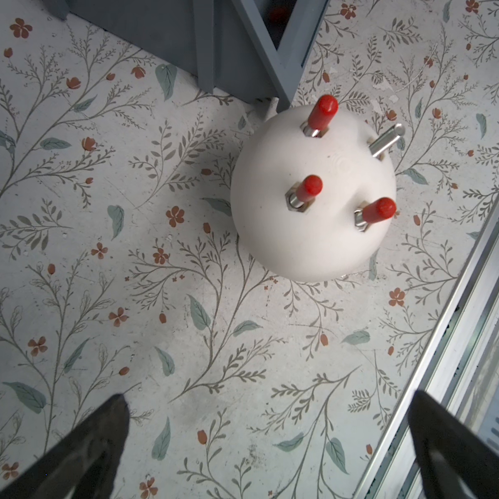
Query: how far sideways is the grey bin at [212, 37] from the tool tip
Use a full sentence.
Result: With respect to the gripper tips, the lateral displacement of the grey bin at [212, 37] is 3.7 centimeters to the left.
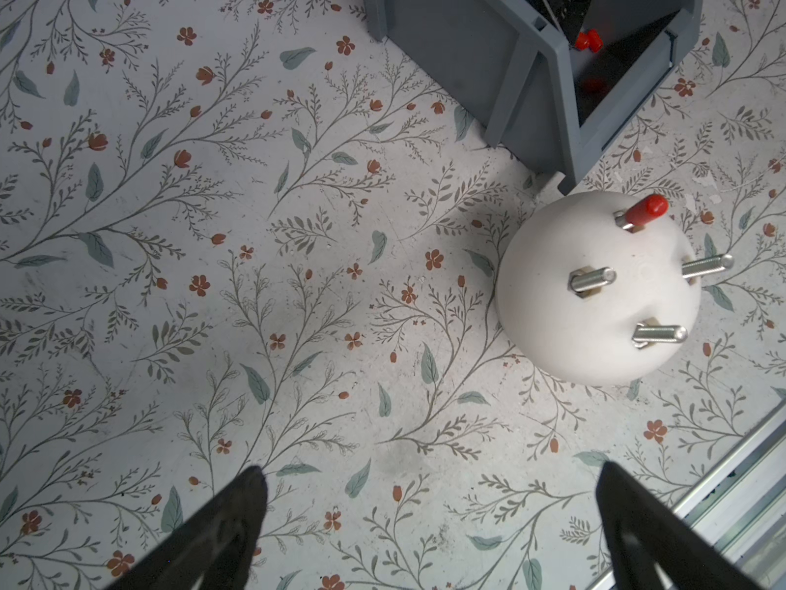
Query: how far sideways is the grey bin at [493, 52] from the tool tip
Use a full sentence.
Result: With respect to the gripper tips, the lateral displacement of the grey bin at [493, 52] is 4.5 centimeters to the right.
